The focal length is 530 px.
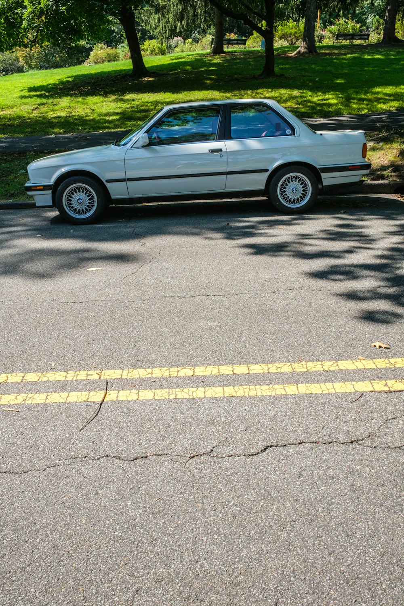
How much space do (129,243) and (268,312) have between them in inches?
112

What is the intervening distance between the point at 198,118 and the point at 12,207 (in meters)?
3.90

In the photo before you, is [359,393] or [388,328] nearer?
[359,393]

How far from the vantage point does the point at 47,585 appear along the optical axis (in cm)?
218

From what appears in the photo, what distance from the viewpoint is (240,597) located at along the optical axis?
6.84 feet

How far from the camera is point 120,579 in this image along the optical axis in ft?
7.15

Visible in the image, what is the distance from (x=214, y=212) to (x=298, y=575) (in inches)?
270

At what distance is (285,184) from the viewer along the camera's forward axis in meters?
7.90

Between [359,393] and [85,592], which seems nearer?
[85,592]

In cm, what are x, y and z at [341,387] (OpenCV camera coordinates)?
(91, 55, 348)

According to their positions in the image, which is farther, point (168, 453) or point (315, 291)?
point (315, 291)

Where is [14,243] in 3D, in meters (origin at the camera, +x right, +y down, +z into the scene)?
(-2.53, -0.80, 7.18)

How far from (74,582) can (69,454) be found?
0.85 meters

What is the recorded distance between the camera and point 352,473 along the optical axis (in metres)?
2.71

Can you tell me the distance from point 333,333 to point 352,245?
247 cm

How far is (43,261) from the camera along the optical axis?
6.32m

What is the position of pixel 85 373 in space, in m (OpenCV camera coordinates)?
(-0.83, 0.50, 3.78)

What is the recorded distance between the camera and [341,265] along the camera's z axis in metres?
5.68

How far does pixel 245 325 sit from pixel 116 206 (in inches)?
225

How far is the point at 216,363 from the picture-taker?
3.84 m

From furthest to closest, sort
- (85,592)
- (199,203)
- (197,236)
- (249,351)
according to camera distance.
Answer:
(199,203), (197,236), (249,351), (85,592)

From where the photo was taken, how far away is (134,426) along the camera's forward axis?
3.17 meters

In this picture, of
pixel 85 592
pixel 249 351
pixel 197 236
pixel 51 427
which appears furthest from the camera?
pixel 197 236
